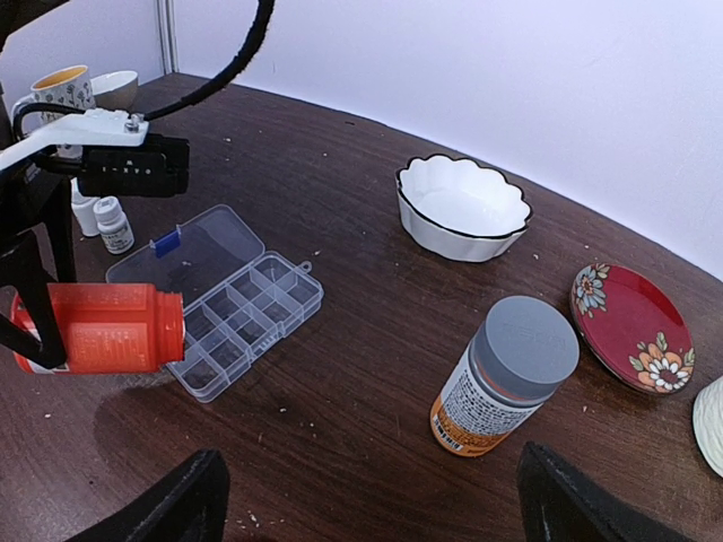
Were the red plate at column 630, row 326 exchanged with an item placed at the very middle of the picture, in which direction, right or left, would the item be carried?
right

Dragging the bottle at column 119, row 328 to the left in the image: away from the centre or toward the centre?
away from the centre

